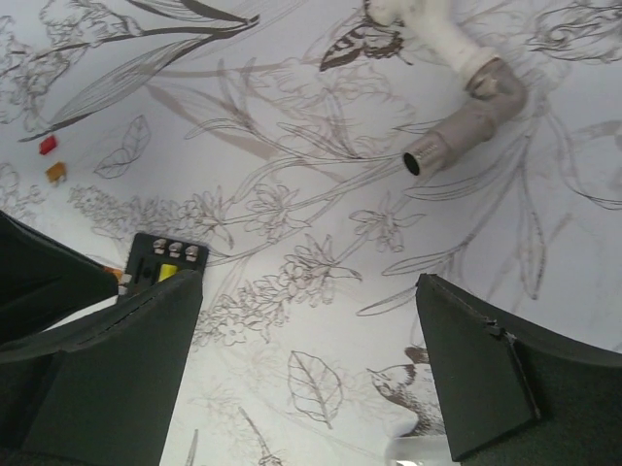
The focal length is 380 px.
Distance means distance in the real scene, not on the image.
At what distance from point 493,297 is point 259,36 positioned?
0.261 meters

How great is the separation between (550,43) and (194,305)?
25.4 centimetres

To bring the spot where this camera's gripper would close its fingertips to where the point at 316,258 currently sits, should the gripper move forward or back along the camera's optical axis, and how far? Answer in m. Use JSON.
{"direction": "forward", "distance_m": 0.105}

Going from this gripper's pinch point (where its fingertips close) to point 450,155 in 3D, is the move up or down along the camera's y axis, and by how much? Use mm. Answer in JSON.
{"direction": "up", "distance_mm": 61}

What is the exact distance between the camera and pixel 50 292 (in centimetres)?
20.7

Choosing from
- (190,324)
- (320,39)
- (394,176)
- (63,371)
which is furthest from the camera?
(320,39)

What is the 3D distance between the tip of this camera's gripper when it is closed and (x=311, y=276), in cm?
10.4

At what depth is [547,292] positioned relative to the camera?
8.13 inches

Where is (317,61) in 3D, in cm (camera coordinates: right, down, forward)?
(0.2, -13.0, 28.4)

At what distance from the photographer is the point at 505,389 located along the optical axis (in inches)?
3.26

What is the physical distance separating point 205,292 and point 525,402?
0.235 meters

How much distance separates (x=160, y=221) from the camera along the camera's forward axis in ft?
0.994

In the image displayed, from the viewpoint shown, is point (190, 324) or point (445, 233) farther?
point (445, 233)

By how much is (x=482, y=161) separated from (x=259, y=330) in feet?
0.588

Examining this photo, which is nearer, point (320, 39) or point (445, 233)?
point (445, 233)

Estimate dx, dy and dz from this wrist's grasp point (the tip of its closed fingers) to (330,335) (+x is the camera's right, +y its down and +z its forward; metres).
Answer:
(0.016, 0.045, 0.092)

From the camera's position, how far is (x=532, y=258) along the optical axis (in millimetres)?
212

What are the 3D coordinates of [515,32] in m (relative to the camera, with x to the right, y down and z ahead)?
(0.128, -0.129, 0.240)

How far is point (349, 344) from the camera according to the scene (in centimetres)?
23.6

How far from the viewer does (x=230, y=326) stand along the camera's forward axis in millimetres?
265

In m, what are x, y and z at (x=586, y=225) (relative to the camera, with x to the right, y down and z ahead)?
(0.149, -0.005, 0.206)

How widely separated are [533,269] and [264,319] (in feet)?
0.546

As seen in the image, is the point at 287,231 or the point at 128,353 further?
the point at 287,231

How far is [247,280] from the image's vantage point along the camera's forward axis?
0.268 m

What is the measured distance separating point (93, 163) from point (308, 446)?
0.296 m

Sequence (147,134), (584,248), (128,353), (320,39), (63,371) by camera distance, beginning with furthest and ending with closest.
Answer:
1. (147,134)
2. (320,39)
3. (584,248)
4. (128,353)
5. (63,371)

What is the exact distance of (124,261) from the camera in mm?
307
